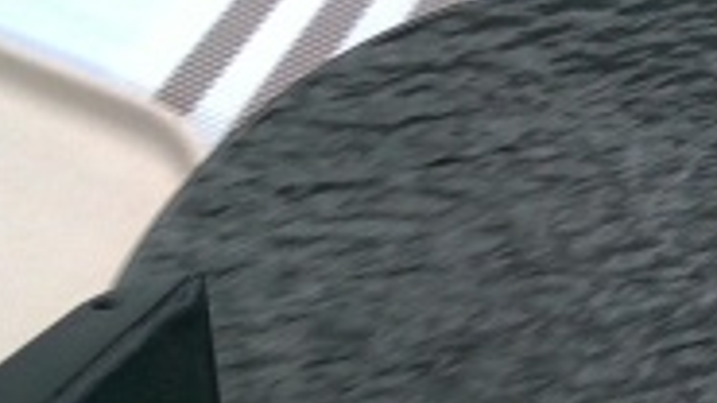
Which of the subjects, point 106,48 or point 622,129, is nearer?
point 622,129

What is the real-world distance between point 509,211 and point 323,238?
0.125 feet

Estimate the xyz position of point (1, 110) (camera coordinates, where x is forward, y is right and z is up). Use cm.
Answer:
(23.1, -8.5, 2.2)

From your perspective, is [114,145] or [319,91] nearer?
[319,91]

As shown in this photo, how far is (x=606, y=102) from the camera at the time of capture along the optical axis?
0.178m

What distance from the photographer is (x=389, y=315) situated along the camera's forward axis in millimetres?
166

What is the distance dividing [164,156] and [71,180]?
2.3 centimetres

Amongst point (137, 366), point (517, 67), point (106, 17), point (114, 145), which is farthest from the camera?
point (106, 17)

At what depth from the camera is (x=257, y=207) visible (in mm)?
179

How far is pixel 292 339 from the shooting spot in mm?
167

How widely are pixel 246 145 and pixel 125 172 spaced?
0.042 metres

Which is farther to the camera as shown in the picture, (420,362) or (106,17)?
(106,17)

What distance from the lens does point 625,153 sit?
17.2cm

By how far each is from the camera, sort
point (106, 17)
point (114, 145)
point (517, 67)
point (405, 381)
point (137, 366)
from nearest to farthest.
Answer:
point (137, 366) < point (405, 381) < point (517, 67) < point (114, 145) < point (106, 17)

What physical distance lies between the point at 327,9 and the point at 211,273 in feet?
0.287

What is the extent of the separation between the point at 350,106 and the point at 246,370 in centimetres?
6.0

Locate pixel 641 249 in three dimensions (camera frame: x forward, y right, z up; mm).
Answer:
(163, 57, -10)

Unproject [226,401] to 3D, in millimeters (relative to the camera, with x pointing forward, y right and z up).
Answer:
(162, -24, -37)

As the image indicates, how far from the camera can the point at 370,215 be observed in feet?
0.578

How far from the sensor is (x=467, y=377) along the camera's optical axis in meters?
0.158

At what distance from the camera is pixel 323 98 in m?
0.188

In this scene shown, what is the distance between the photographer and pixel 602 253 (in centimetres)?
16.4
